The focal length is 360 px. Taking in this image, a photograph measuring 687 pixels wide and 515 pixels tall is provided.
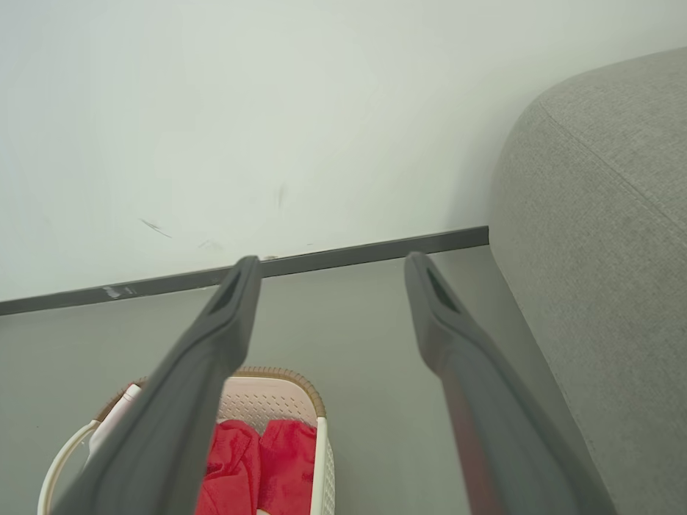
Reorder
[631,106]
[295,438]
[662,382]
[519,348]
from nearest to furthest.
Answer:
[662,382]
[631,106]
[295,438]
[519,348]

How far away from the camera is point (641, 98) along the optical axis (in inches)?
11.74

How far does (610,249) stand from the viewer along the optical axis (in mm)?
269

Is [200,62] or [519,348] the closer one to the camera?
[200,62]

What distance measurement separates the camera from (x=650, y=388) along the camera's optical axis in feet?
0.79

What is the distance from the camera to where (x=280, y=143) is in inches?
20.68

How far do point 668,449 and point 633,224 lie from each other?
0.465 ft

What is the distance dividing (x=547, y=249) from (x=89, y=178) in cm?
65.4

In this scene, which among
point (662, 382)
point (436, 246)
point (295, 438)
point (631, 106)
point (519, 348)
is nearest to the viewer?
point (662, 382)

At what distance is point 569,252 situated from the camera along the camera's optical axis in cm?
31.1

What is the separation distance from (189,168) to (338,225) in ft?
0.86

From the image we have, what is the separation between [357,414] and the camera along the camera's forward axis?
0.51m

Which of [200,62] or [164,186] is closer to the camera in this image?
[200,62]

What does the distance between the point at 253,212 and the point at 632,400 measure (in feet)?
1.74

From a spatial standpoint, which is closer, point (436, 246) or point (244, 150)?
point (244, 150)

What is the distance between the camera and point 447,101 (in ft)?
1.59

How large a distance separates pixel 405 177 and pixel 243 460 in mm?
442

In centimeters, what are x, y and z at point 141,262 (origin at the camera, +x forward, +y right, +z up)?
(70.1, -40.6, -1.1)

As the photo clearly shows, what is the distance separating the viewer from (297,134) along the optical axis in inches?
20.30

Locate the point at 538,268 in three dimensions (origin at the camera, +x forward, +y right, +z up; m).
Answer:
(0.362, 0.187, -0.010)

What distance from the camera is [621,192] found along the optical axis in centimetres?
26.7

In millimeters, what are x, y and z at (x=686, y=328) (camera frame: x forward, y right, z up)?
(216, 196, -40)

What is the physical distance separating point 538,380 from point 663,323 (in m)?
0.29
